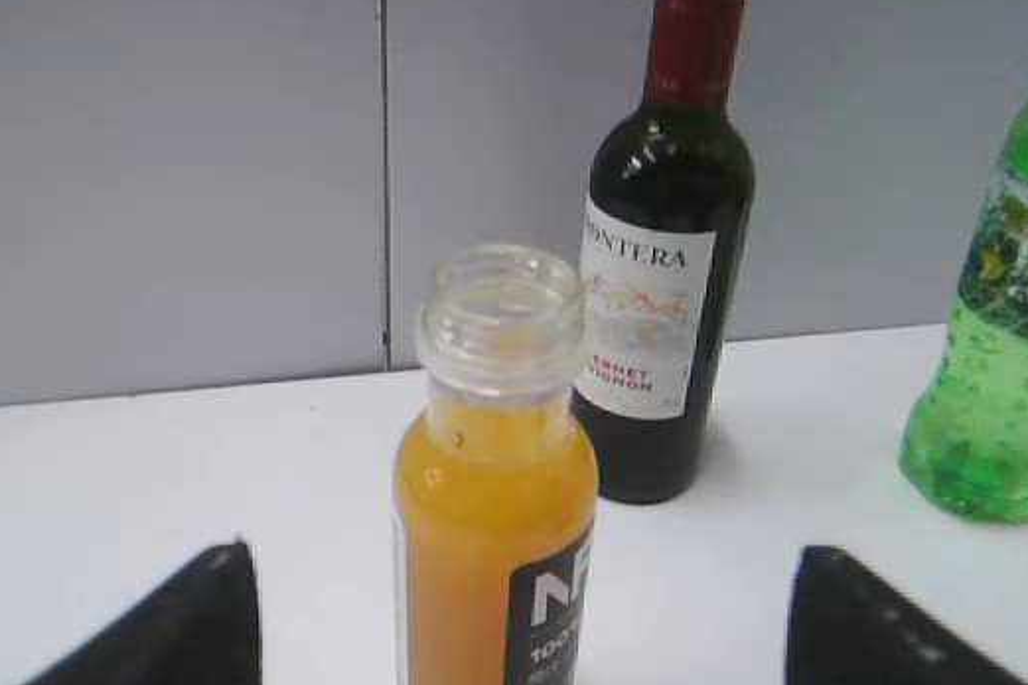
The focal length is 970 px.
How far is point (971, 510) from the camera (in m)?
0.40
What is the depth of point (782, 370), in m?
0.48
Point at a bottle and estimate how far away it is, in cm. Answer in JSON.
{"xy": [490, 585], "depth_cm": 21.4}
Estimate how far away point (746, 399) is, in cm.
46.2
